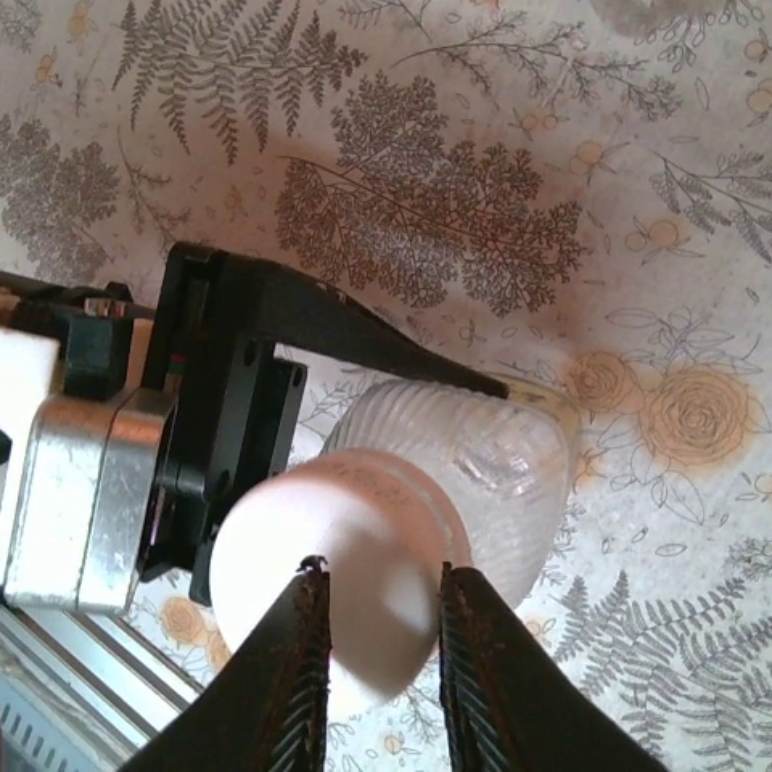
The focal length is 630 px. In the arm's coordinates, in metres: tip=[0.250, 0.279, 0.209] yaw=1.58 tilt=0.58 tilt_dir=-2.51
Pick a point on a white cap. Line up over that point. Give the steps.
White cap: at (365, 510)
Where the gripper would land: (387, 601)
Error right in the image ≈ -0.003 m
Error up in the image ≈ 0.014 m
Image right, in the arm's axes = (cos(yaw), sin(yaw)) = (cos(1.58), sin(1.58)) = (-0.009, 1.000)
Image up, in the arm's axes = (-sin(yaw), cos(yaw)) = (-1.000, -0.009)
Move = error right × image right + error up × image up = -0.003 × (-0.009, 1.000) + 0.014 × (-1.000, -0.009) = (-0.014, -0.003) m
Goal = tip + move = (0.250, 0.279) + (-0.014, -0.003) = (0.236, 0.276) m
Length of the move = √((-0.014)² + (-0.003)²) = 0.014 m
Lined up already (within 0.02 m)? 0.014 < 0.02, so yes
